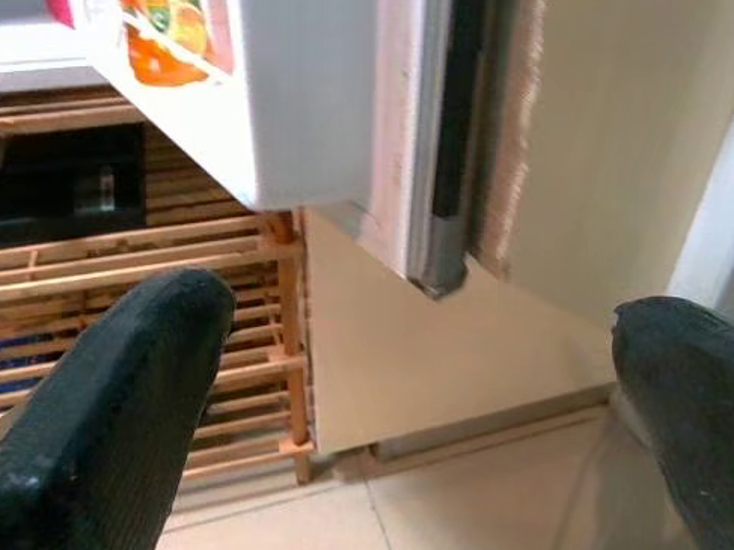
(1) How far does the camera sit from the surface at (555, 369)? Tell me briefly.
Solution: Close to 92.1 centimeters.
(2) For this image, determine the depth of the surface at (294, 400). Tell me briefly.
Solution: 84.8 centimeters from the camera.
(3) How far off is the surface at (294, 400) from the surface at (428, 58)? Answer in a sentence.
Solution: The distance is about 67.8 centimeters.
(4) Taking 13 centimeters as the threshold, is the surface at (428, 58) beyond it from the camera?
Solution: Yes
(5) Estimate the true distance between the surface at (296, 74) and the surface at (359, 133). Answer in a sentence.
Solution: That's roughly 4.1 centimeters.
